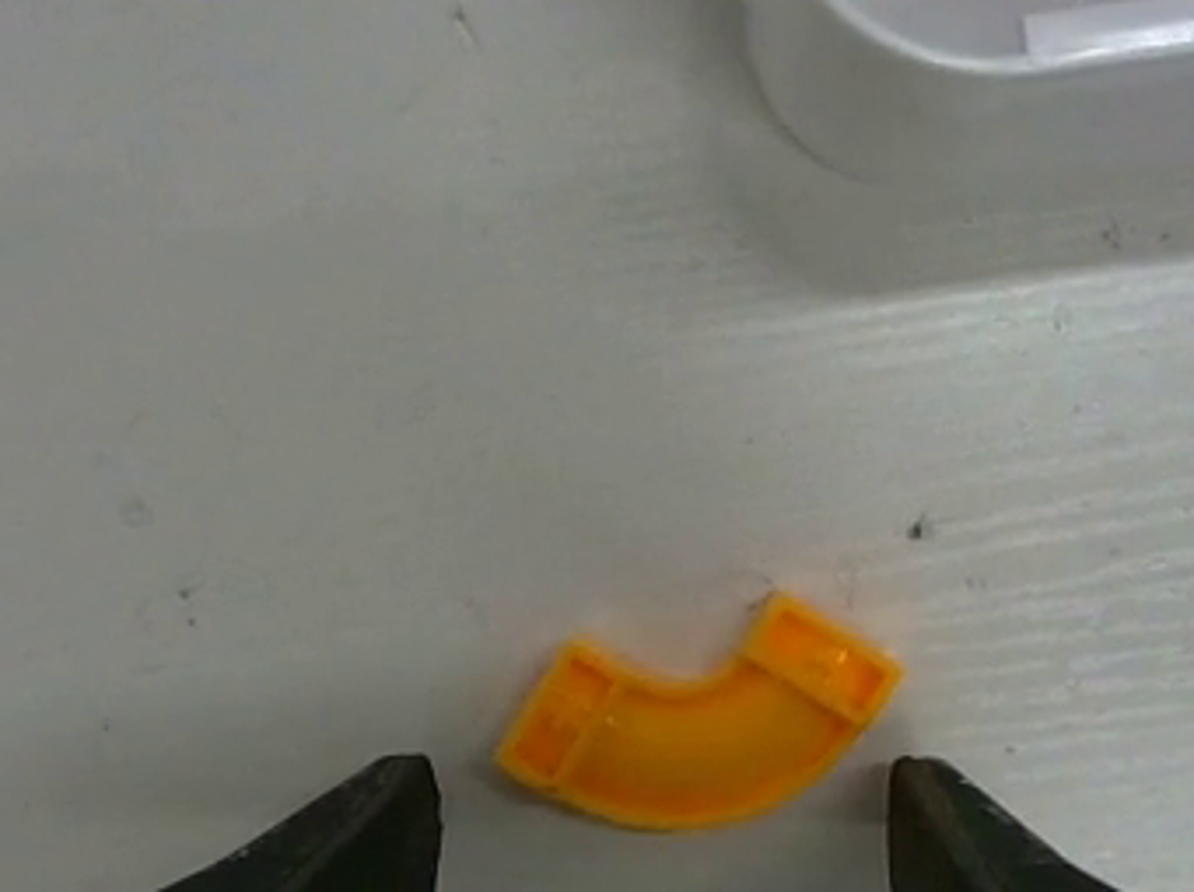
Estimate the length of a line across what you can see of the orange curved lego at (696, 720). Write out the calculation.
Real span ≈ 4.3 cm
Edges: (503, 764), (899, 675)
Apparent span = sqrt((899 - 503)^2 + (764 - 675)^2) = 406 px
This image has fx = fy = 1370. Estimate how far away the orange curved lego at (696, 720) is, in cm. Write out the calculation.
Depth = focal length * real span / apparent span = 1370 * 4.3 / 406 = 14.5 cm
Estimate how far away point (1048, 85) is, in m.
0.105
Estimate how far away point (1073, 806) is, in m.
0.152
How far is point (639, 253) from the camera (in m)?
0.147
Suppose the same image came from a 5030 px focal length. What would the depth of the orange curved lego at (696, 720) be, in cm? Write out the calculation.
Depth = focal length * real span / apparent span = 5030 * 4.3 / 406 = 53.3 cm
